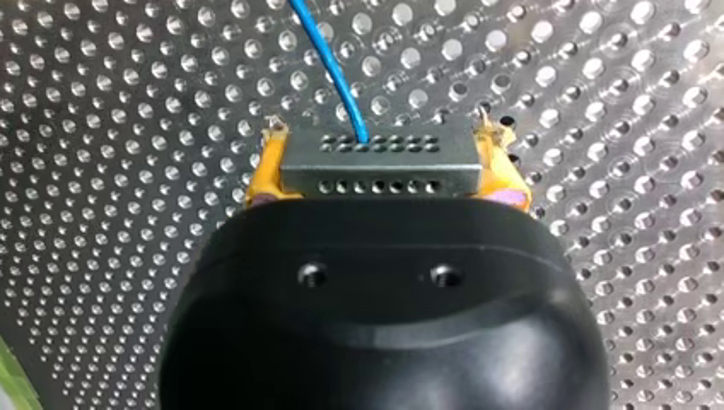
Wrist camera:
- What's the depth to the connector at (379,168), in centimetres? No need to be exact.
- Approximately 12 centimetres.
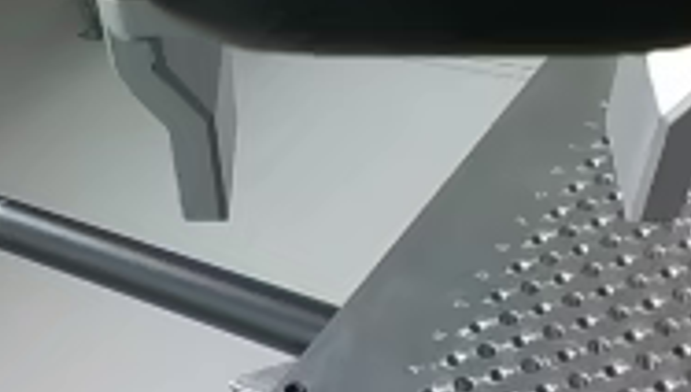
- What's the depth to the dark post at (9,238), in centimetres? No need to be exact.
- Approximately 65 centimetres.
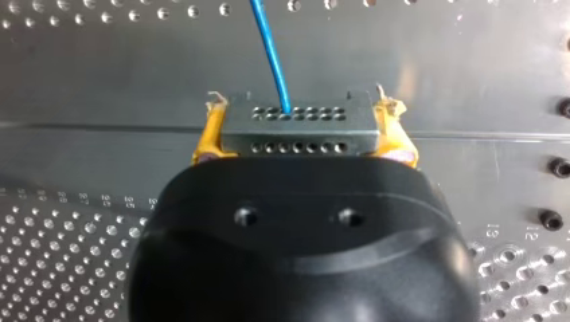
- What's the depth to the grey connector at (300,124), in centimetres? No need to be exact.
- Approximately 12 centimetres.
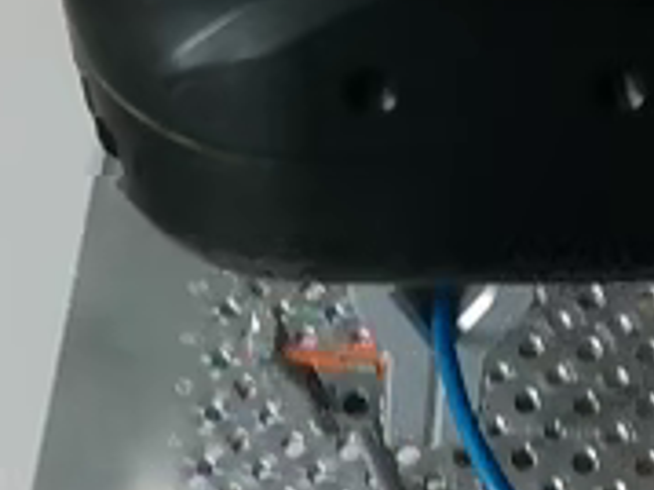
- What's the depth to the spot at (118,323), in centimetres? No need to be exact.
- Approximately 41 centimetres.
